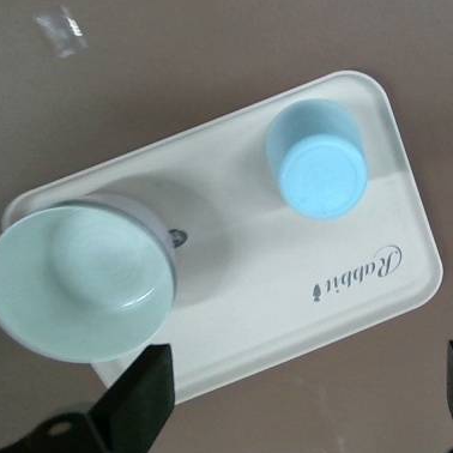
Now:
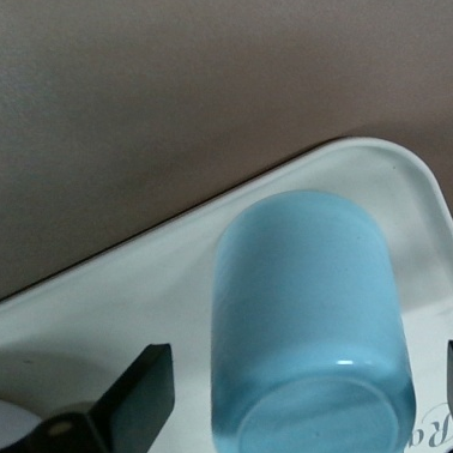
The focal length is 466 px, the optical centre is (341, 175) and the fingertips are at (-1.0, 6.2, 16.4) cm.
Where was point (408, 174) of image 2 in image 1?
[373, 93]
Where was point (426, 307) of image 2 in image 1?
[379, 178]
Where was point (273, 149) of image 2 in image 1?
[305, 73]
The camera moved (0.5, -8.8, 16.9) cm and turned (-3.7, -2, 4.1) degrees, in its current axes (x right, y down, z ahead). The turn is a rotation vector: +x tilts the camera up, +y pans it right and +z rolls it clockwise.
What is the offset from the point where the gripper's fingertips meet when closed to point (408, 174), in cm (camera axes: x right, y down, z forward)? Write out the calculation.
Match in image 1: (373, 93)
Lens distortion: small
Corrected for the turn = (373, 93) rotated by (3.7, 2, -4.1) degrees = (383, 59)
Disparity in y = 59 - 174 = -115 px
Pixels from centre = 59 - 175 = -116 px
Depth = (focal length * move down - pixels from centre * move ahead) / disparity = (466 * (-8.8) - (-116) * 16.9) / (-115) = (-4100.8 - (-1960.4)) / (-115) = -2140.4 / (-115) = 18.6 cm
Right of the camera = (x - centre x) * depth / focal length = (408 - 341) * 18.6 / 466 = 2.7 cm
Down from the camera = (y - centre y) * depth / focal length = (174 - 175) * 18.6 / 466 = 0.0 cm
From the fingertips = (right, down, depth) - fingertips = (2.7, 0.0, 18.6) - (-1.0, 6.2, 16.4) = (3.7, -6.2, 2.2) cm
Between the fingers? no
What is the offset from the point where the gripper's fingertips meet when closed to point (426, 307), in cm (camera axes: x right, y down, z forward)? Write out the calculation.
Match in image 1: (379, 178)
Lens distortion: small
Corrected for the turn = (379, 178) rotated by (3.7, 2, -4.1) degrees = (395, 145)
Disparity in y = 145 - 307 = -162 px
Pixels from centre = 145 - 175 = -30 px
Depth = (focal length * move down - pixels from centre * move ahead) / disparity = (466 * (-8.8) - (-30) * 16.9) / (-162) = (-4100.8 - (-507)) / (-162) = -3593.8 / (-162) = 22.2 cm
Right of the camera = (x - centre x) * depth / focal length = (426 - 341) * 22.2 / 466 = 4.0 cm
Down from the camera = (y - centre y) * depth / focal length = (307 - 175) * 22.2 / 466 = 6.3 cm
From the fingertips = (right, down, depth) - fingertips = (4.0, 6.3, 22.2) - (-1.0, 6.2, 16.4) = (5.0, 0.1, 5.8) cm
Between the fingers? no
